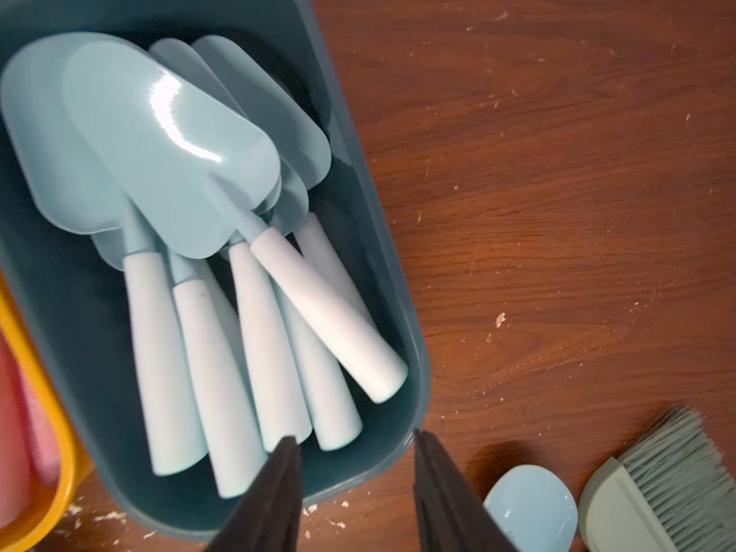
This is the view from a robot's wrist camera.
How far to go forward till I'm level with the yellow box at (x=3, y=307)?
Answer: 0.057 m in the pointing direction.
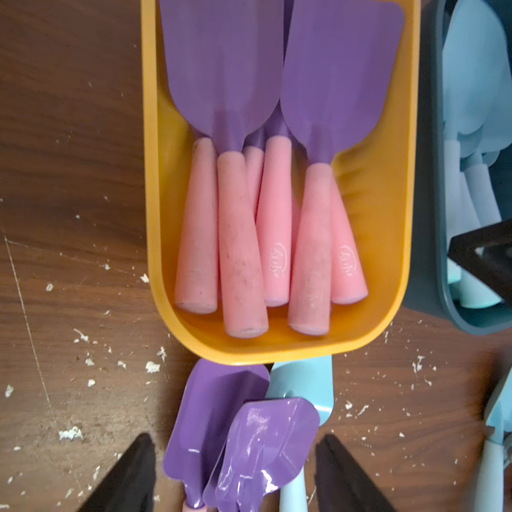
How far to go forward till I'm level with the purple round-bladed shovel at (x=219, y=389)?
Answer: 0.087 m in the pointing direction.
